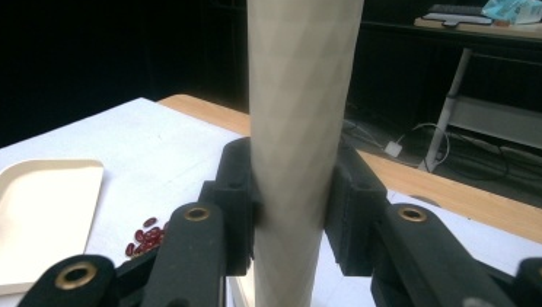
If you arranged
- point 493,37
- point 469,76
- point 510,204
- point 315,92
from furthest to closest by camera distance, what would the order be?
point 469,76
point 493,37
point 510,204
point 315,92

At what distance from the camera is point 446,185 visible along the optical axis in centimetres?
43.6

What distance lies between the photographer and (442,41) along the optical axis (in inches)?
37.49

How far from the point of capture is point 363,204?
0.076 meters

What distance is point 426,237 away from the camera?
0.064 meters

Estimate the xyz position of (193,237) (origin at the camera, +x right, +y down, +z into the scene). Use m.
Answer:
(-0.016, 0.017, 0.063)

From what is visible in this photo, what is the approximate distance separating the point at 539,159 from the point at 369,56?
39.80 inches

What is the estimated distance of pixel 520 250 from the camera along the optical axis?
315 mm

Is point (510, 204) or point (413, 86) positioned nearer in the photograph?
point (510, 204)

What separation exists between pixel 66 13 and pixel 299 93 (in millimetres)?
1301

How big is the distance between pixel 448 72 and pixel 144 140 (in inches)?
56.84

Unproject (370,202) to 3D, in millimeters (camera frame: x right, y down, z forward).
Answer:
(24, 12, 76)

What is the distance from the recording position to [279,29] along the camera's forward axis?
6.4cm

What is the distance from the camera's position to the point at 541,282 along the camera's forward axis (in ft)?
0.188

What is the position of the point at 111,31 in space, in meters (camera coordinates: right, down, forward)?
(-0.626, -0.480, 1.217)

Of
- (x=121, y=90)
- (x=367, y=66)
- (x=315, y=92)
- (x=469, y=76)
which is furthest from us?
(x=367, y=66)

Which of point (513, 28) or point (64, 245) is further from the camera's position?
point (513, 28)

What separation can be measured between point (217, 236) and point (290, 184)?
2.5 centimetres

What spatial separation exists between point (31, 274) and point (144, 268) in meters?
0.287

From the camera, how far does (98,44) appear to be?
118.4 centimetres

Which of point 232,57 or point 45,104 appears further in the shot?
point 232,57

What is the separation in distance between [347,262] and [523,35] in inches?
42.28

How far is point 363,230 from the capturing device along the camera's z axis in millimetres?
79
